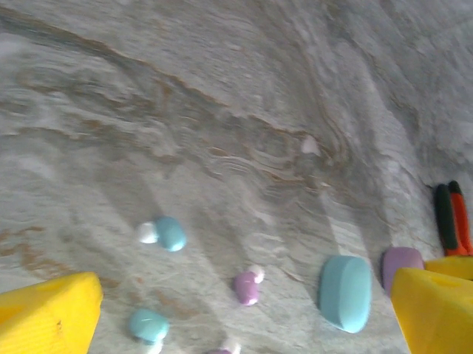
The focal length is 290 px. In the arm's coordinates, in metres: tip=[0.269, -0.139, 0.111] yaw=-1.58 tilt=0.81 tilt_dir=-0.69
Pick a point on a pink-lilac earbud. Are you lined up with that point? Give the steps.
Pink-lilac earbud: at (247, 280)
Going straight down, the gripper lands at: (153, 256)
Offset right in the picture ≈ 0.062 m
Offset up in the picture ≈ -0.018 m
Picture right, in the arm's axes = (cos(yaw), sin(yaw)) = (cos(-1.58), sin(-1.58)) = (-0.009, -1.000)
Picture up, in the arm's axes = (-sin(yaw), cos(yaw)) = (1.000, -0.009)
Move = offset right * picture right + offset up * picture up = 0.062 * (-0.009, -1.000) + (-0.018) * (1.000, -0.009) = (-0.019, -0.062) m
Target = tip + move = (0.269, -0.139) + (-0.019, -0.062) = (0.250, -0.201) m
Length of the move = sqrt((-0.019)^2 + (-0.062)^2) = 0.065 m
Lined up (within 0.02 m)? 0.065 >= 0.02, so no
